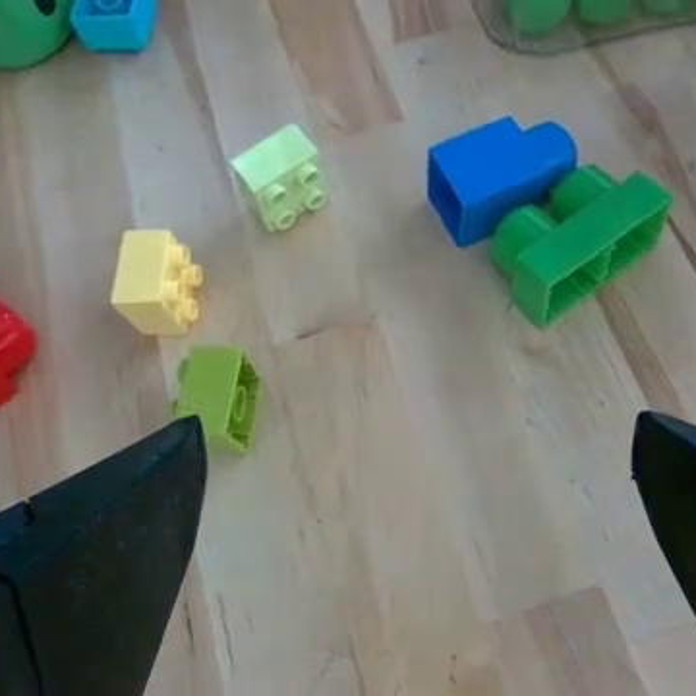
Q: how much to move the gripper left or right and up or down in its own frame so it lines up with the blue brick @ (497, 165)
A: right 3.7 centimetres, up 3.5 centimetres
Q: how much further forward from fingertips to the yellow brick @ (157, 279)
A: about 13.6 centimetres
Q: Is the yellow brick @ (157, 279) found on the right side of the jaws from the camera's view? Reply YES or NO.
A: NO
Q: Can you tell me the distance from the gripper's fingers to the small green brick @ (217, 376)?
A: about 13.1 centimetres
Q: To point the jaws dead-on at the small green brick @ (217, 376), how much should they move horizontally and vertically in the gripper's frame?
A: left 6.7 centimetres, down 3.3 centimetres
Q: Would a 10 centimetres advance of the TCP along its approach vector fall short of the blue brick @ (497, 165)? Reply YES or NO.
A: YES
